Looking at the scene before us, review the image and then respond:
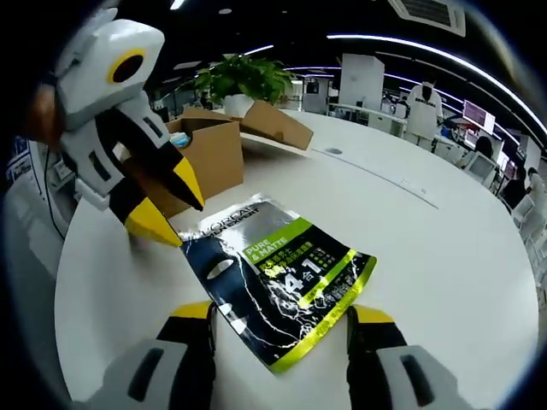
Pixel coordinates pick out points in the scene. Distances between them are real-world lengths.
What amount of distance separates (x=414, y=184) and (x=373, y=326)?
0.328 meters

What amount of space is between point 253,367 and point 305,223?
0.140 meters

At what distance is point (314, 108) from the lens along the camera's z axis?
9.863ft

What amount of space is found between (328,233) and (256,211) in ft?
0.267

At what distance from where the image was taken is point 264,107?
0.641 feet

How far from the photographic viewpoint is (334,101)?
443.7cm

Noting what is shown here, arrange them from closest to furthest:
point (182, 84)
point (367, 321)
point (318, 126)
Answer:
1. point (367, 321)
2. point (318, 126)
3. point (182, 84)

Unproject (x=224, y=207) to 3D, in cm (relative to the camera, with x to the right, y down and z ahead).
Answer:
(-6.8, -1.6, 20.8)

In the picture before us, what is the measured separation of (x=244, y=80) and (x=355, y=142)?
16.89 inches

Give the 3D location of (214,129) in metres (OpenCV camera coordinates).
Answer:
(-0.076, -0.106, 0.179)

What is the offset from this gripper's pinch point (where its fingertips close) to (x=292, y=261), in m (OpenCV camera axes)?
(-0.002, -0.022, 0.018)

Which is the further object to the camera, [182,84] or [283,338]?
[182,84]

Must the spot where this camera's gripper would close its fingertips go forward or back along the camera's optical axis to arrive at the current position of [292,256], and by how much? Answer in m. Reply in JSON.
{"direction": "forward", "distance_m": 0.022}

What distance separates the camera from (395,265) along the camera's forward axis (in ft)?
0.479

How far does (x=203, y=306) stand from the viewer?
0.301 feet

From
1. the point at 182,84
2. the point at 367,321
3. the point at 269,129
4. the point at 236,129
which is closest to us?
the point at 367,321

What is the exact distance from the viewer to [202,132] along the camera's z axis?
0.171 meters

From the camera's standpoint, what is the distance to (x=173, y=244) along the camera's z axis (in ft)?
0.374

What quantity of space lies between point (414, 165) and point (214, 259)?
0.516m

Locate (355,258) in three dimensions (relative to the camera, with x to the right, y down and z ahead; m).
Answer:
(0.066, 0.033, 0.148)

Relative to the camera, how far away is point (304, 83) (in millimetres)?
4682

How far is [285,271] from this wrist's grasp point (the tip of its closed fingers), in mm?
21

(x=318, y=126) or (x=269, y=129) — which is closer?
(x=269, y=129)

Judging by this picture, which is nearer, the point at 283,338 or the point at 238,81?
the point at 283,338

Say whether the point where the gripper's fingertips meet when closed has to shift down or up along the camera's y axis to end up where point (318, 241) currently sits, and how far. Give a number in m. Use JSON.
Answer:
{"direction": "up", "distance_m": 0.036}

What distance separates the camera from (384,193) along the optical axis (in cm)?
24.6

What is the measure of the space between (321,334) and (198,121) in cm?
37.9
